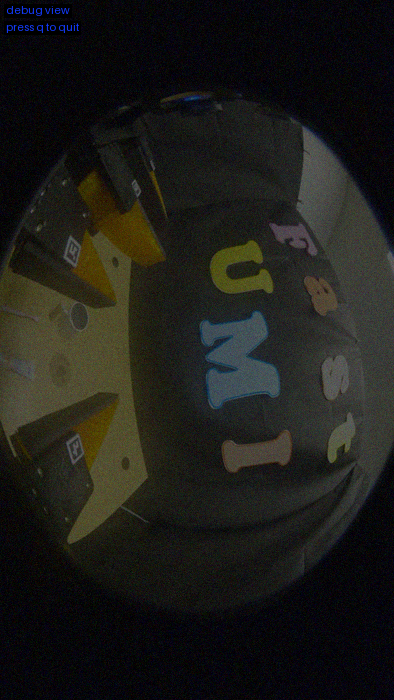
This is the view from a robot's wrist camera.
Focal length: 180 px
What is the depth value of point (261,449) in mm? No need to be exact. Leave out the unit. 573
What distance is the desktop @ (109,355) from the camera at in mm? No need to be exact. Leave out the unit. 607
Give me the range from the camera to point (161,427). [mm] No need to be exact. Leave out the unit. 689
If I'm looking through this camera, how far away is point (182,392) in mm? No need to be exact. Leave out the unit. 679
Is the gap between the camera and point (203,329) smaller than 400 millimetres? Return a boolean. false
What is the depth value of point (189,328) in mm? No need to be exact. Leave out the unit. 709
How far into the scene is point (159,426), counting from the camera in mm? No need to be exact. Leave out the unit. 691
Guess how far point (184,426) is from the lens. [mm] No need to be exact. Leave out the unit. 663
